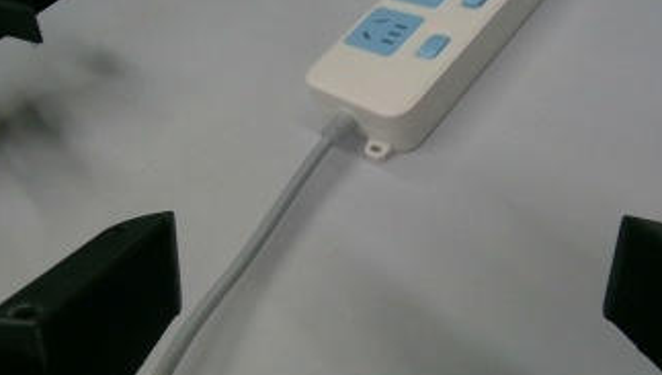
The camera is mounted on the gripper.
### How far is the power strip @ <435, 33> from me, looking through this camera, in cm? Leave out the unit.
23.0

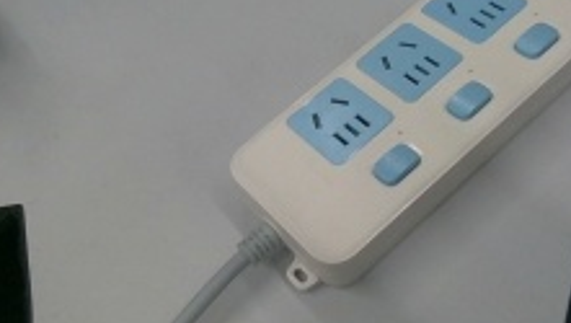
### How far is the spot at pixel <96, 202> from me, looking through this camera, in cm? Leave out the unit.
27.7

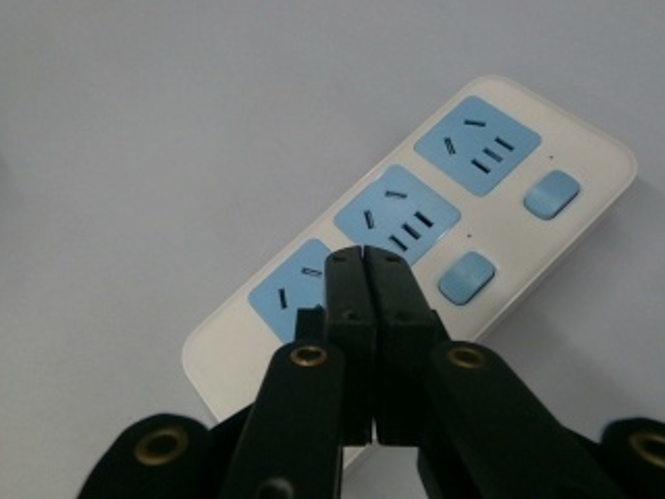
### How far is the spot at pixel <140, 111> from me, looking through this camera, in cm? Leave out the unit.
25.3

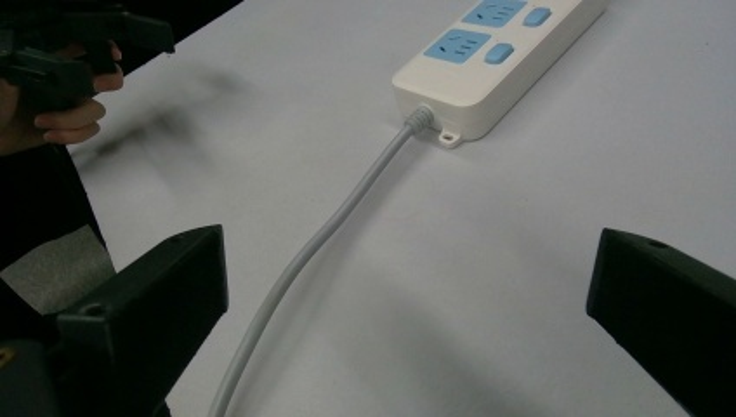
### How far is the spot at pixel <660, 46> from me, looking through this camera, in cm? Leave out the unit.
23.4

